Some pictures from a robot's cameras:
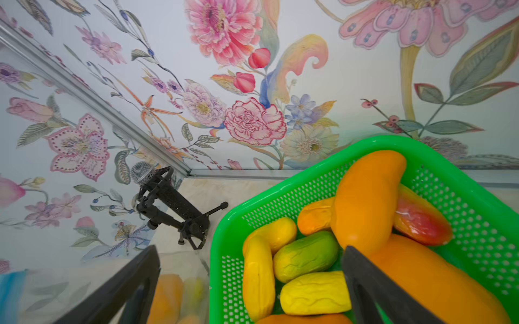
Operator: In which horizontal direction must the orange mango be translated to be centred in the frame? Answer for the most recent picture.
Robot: left
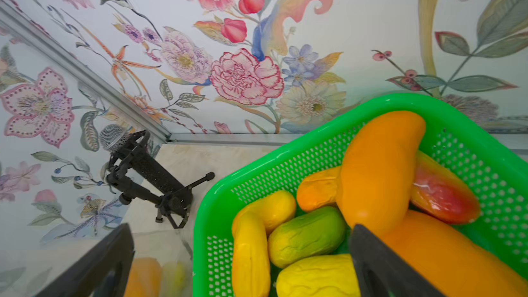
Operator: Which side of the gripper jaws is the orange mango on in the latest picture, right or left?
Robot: right
